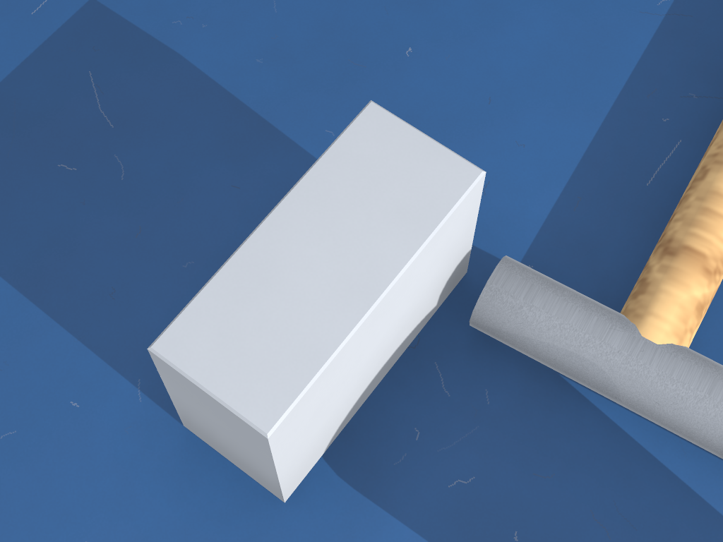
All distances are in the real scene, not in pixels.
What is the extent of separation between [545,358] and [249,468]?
0.10 m

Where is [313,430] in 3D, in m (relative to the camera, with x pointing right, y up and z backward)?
(-0.014, -0.048, -0.335)

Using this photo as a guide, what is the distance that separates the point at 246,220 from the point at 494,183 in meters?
0.09

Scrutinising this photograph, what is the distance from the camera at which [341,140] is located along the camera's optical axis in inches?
13.23

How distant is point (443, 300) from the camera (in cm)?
38.9

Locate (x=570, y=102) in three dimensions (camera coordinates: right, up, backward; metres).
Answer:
(0.081, 0.065, -0.427)

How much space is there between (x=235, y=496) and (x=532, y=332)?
0.363ft

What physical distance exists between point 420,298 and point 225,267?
0.07 m

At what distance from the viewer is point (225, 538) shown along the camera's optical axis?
1.162 feet

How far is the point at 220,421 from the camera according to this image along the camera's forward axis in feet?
1.05

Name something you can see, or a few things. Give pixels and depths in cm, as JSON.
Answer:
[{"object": "box", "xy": [322, 298], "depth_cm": 31.3}]

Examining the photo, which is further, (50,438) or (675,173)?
(675,173)

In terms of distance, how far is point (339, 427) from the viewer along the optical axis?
36.4 centimetres

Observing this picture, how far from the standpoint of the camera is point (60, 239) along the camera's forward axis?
1.317ft

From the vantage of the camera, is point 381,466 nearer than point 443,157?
No

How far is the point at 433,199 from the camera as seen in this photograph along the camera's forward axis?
0.33 meters

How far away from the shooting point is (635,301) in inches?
14.47
